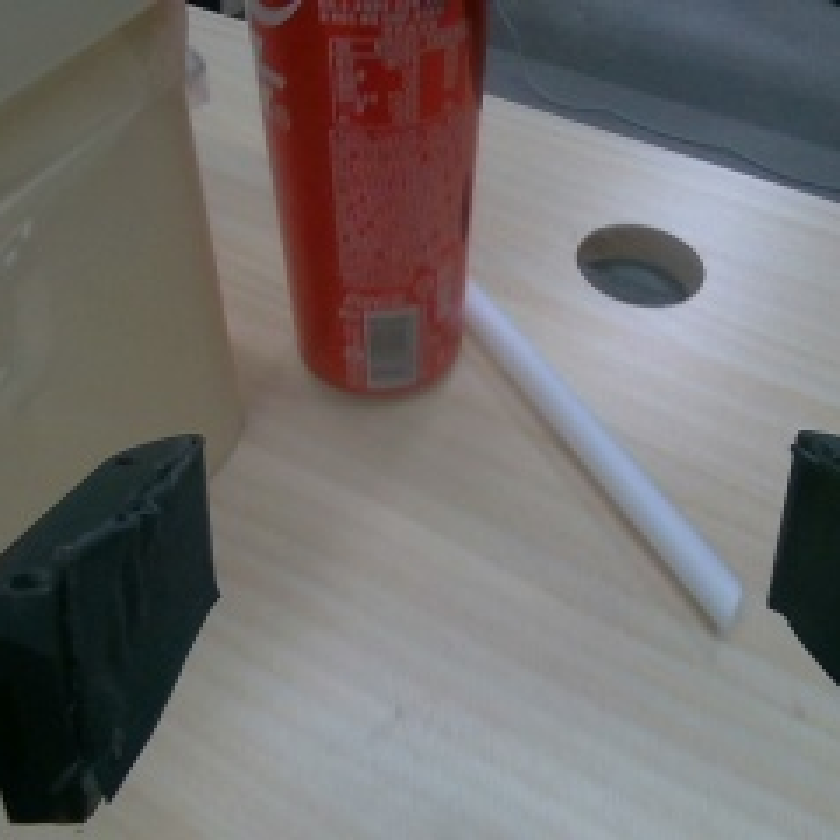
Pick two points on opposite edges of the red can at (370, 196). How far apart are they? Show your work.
Physical span ≈ 5.0 cm
Edges: (278, 196), (470, 196)
Span in pixels = 470 - 278 = 192 px
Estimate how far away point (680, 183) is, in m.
0.33
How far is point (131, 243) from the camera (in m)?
0.16
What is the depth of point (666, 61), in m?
1.71
